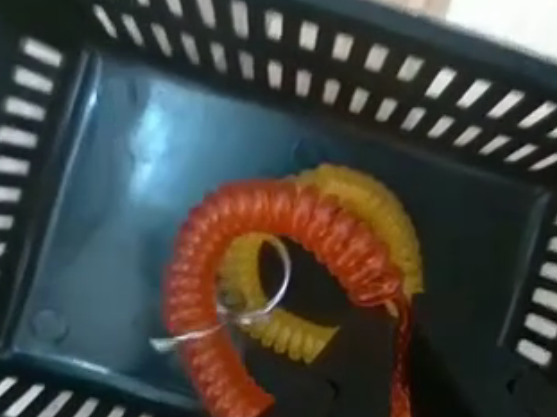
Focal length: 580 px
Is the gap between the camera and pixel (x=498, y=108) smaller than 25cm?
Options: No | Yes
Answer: Yes
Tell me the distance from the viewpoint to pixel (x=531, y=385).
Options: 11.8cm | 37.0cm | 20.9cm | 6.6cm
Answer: 6.6cm
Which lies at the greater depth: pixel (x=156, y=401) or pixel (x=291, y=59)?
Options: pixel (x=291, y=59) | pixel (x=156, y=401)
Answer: pixel (x=156, y=401)
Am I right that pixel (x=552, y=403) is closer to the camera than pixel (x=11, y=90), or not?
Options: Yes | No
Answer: Yes
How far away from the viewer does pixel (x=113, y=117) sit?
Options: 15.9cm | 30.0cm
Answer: 15.9cm
